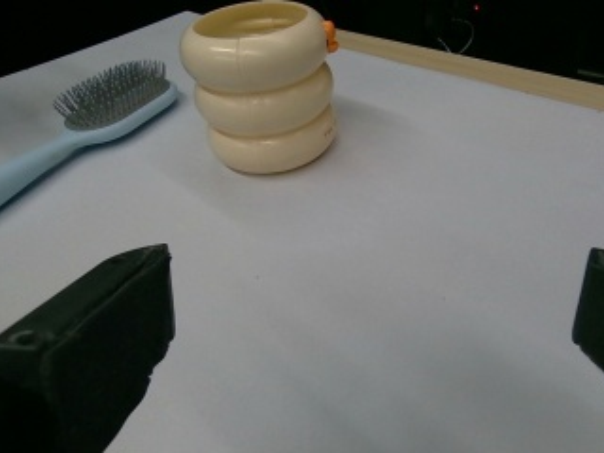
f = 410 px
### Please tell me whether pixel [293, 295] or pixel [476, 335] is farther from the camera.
Pixel [293, 295].

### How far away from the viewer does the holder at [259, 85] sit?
26.2 centimeters.

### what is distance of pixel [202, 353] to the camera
21.1 centimeters.

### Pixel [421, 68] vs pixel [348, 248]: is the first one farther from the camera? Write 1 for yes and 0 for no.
1

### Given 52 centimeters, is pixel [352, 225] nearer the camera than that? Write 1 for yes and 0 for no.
1

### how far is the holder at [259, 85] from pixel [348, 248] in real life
11.7 centimeters.

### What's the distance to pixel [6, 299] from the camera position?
26.1 centimeters.

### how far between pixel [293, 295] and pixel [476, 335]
9.7 centimeters.

